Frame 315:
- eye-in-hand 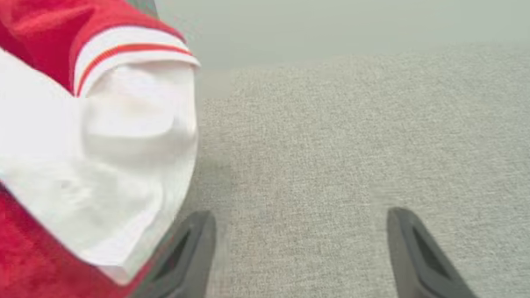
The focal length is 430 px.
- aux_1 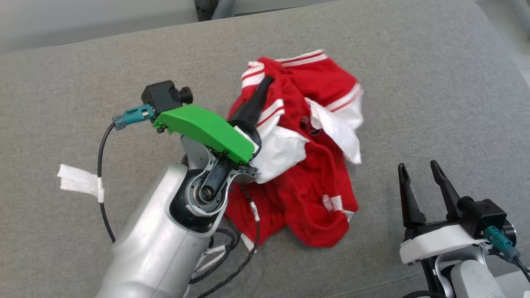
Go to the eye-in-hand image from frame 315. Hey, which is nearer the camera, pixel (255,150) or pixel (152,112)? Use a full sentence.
Comparing pixel (255,150) and pixel (152,112), the smaller distance from the camera belongs to pixel (152,112).
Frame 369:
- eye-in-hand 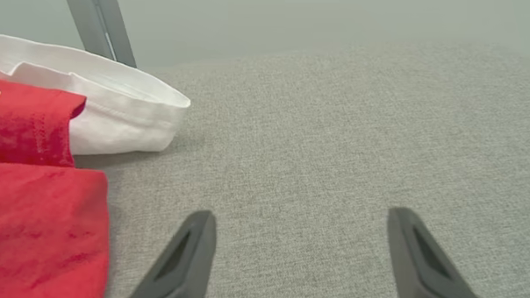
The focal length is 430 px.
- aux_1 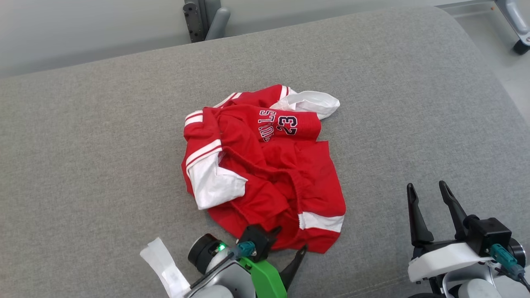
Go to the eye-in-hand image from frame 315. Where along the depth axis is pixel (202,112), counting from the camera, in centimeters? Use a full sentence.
From the lens, pixel (202,112) is about 34.2 cm away.
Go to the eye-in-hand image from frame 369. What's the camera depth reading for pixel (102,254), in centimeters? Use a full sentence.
The camera depth at pixel (102,254) is 20.4 cm.
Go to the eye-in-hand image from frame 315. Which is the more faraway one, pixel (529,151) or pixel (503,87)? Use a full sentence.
Of pixel (529,151) and pixel (503,87), the more remote from the camera is pixel (503,87).
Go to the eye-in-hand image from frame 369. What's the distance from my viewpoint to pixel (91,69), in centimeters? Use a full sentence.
Pixel (91,69) has a depth from the camera of 26.9 cm.
